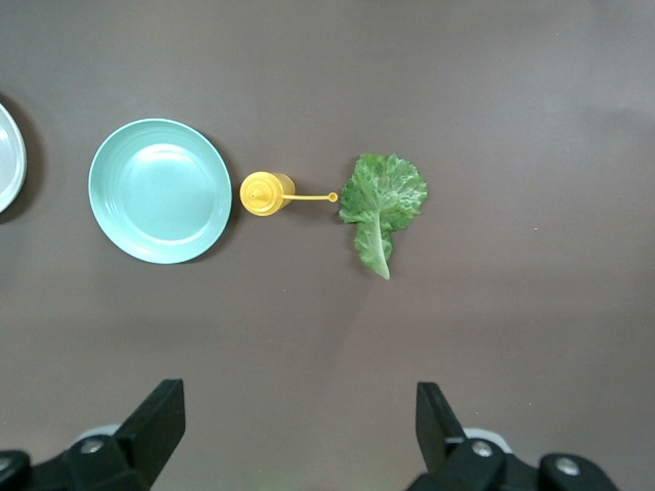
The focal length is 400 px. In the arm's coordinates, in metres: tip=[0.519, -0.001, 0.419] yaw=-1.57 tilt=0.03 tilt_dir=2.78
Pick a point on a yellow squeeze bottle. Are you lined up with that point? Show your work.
Yellow squeeze bottle: pixel (266, 193)
Where the gripper would land: (323, 245)
Error right in the picture ≈ -0.055 m
Error up in the picture ≈ 0.078 m
Picture right, in the arm's axes = (cos(yaw), sin(yaw)) = (cos(-1.57), sin(-1.57)) = (0.001, -1.000)
Picture up, in the arm's axes = (-sin(yaw), cos(yaw)) = (1.000, 0.001)
Move = error right × picture right + error up × picture up = -0.055 × (0.001, -1.000) + 0.078 × (1.000, 0.001) = (0.078, 0.055) m
Goal = tip + move = (0.519, -0.001) + (0.078, 0.055) = (0.597, 0.054) m
Distance to move = √(0.078² + 0.055²) = 0.095 m
Lined up (within 0.02 m)? 0.095 ≥ 0.02, so no
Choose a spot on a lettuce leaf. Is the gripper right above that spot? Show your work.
Lettuce leaf: pixel (383, 199)
Where the gripper would land: (323, 245)
Error right in the picture ≈ 0.085 m
Error up in the picture ≈ 0.066 m
Picture right, in the arm's axes = (cos(yaw), sin(yaw)) = (cos(-1.57), sin(-1.57)) = (0.001, -1.000)
Picture up, in the arm's axes = (-sin(yaw), cos(yaw)) = (1.000, 0.001)
Move = error right × picture right + error up × picture up = 0.085 × (0.001, -1.000) + 0.066 × (1.000, 0.001) = (0.066, -0.085) m
Goal = tip + move = (0.519, -0.001) + (0.066, -0.085) = (0.585, -0.086) m
Distance to move = √(0.066² + (-0.085)²) = 0.108 m
Lined up (within 0.02 m)? 0.108 ≥ 0.02, so no
